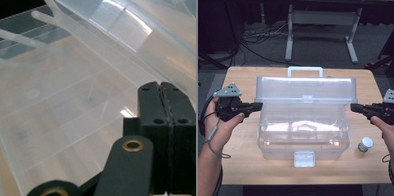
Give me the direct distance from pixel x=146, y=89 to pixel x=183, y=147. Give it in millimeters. 40
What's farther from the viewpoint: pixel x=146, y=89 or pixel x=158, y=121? pixel x=146, y=89
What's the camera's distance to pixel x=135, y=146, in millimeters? 72
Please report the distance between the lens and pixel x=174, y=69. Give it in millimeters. 104
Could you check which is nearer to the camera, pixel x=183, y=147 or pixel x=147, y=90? pixel x=183, y=147
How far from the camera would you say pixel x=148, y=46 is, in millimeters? 100
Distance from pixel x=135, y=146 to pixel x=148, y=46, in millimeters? 45
